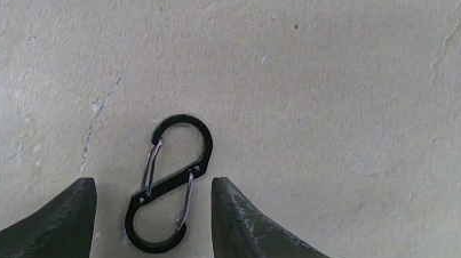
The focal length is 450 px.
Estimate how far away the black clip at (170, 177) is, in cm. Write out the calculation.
Actual size ~ 5.2 cm
Endpoints: (146, 252), (191, 116)
Size in the image = sqrt((191 - 146)**2 + (252 - 116)**2) = 143 px
Distance from the camera = focal length * actual size / size in the image = 450 * 5.2 / 143 = 16.4 cm
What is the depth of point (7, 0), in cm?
15.3
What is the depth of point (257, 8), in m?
0.164
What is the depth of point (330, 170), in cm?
17.1
